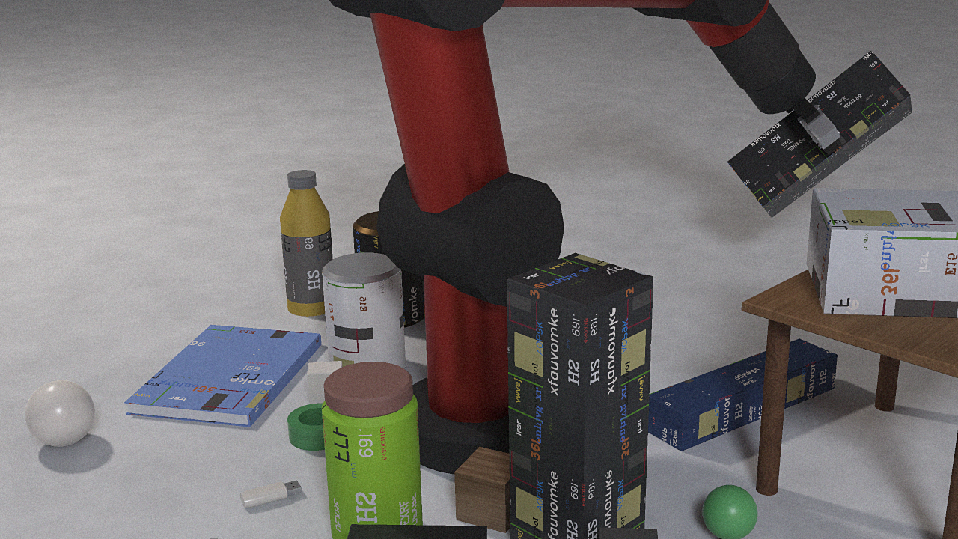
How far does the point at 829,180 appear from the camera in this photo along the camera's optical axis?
1.692 meters

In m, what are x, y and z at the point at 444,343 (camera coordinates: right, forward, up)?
(-0.028, 0.939, -0.060)

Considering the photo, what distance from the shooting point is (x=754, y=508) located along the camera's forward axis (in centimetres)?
84.1

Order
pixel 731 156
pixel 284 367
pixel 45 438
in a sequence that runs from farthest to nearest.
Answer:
pixel 731 156
pixel 284 367
pixel 45 438

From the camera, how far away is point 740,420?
1007 mm

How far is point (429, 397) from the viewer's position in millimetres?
977

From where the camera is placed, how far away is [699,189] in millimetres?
1665

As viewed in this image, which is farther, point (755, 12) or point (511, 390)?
point (755, 12)

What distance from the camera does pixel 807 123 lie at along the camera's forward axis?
1.185 meters

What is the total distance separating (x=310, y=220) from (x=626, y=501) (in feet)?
1.759

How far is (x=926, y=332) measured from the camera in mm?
797

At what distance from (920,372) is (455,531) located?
54.7 centimetres

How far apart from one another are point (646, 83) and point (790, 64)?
1.170 m

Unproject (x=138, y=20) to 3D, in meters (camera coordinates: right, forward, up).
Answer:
(-0.952, 3.254, 0.696)

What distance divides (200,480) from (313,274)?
13.58 inches

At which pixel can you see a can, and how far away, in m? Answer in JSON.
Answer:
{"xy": [364, 309], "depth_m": 1.070}

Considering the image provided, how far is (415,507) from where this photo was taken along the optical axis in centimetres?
84.3

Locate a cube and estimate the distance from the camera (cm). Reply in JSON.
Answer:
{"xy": [484, 489], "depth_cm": 86.4}

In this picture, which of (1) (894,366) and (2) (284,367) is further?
(2) (284,367)
